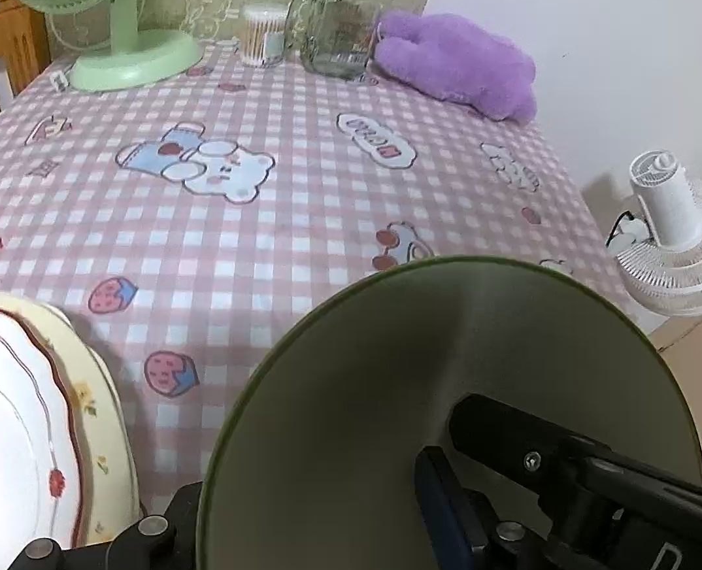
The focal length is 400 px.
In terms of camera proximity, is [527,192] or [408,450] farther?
[527,192]

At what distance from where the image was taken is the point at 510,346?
0.111 m

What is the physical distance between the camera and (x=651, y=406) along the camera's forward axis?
0.088 meters

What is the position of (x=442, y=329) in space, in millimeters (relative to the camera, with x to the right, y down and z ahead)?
(26, 12, 109)

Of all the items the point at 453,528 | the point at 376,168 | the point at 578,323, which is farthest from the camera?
the point at 376,168

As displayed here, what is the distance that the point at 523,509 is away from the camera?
0.108m

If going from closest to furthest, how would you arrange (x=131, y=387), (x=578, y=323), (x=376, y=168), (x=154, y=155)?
(x=578, y=323) → (x=131, y=387) → (x=154, y=155) → (x=376, y=168)

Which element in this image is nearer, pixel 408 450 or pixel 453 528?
pixel 453 528

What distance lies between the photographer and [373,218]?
0.990 ft

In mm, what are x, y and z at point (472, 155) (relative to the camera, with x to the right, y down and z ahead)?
(129, -142, 404)

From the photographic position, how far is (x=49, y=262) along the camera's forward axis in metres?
0.215

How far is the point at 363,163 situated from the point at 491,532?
316mm

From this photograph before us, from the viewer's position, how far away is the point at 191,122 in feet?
1.094

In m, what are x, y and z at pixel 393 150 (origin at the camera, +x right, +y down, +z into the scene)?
(0.041, -0.129, 0.368)

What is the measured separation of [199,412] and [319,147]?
24.8cm

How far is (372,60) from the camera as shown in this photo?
49.3cm

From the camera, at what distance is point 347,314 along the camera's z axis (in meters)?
0.092

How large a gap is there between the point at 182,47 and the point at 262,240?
333 millimetres

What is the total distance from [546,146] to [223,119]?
0.414 meters

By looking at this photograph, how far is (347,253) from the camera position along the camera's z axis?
27.4 centimetres

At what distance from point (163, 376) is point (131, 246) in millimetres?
98

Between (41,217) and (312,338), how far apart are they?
277mm
